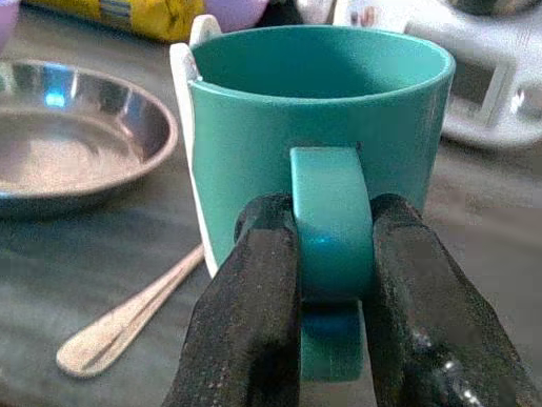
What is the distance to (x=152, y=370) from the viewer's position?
16.8cm

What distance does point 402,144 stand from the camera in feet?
0.339

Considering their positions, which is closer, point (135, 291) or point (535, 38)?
point (135, 291)

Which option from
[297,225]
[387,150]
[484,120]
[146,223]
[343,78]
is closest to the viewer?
[297,225]

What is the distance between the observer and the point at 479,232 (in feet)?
1.065

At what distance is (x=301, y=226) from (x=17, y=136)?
0.818 ft

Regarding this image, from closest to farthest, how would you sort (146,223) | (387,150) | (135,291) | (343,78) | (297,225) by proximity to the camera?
(297,225) → (387,150) → (343,78) → (135,291) → (146,223)

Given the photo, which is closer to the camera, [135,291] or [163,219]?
[135,291]

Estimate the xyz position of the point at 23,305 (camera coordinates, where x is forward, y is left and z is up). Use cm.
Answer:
(17.7, 10.1, -4.1)

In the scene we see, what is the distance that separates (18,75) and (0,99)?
0.072 feet

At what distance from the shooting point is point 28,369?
15.9cm

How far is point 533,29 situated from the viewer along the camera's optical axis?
45.1 cm

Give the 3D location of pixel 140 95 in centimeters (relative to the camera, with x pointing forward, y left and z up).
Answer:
(29.2, 8.9, 7.5)

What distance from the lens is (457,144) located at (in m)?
0.473

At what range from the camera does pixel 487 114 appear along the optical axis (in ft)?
1.437

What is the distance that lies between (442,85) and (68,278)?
172mm

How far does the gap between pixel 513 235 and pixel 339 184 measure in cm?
31.0

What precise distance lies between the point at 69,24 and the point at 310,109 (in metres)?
0.482

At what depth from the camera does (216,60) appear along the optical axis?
152mm

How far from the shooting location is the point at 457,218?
336 millimetres

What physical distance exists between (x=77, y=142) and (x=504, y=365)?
0.271 m

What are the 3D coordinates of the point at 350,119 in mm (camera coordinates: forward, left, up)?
(92, -17, 18)

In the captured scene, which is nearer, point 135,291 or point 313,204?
point 313,204
